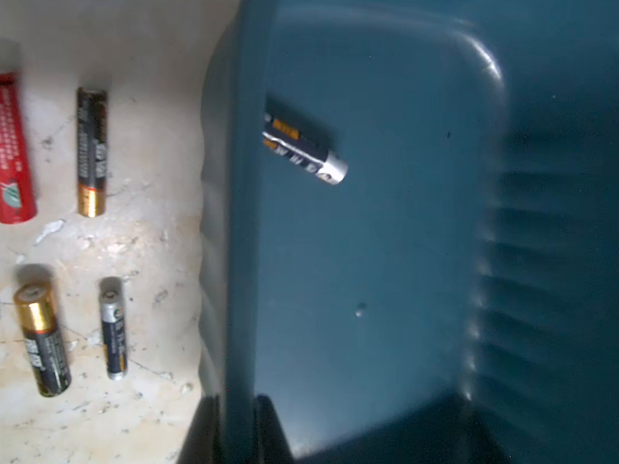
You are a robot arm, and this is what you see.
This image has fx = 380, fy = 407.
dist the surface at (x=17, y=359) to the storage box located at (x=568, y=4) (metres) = 0.244
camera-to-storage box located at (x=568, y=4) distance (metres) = 0.130
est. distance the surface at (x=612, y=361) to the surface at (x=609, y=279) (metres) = 0.027
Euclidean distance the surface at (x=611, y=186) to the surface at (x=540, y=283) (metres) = 0.042
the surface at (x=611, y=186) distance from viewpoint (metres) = 0.150
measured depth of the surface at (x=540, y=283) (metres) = 0.172
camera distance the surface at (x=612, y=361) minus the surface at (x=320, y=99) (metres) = 0.022
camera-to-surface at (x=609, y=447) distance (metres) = 0.162
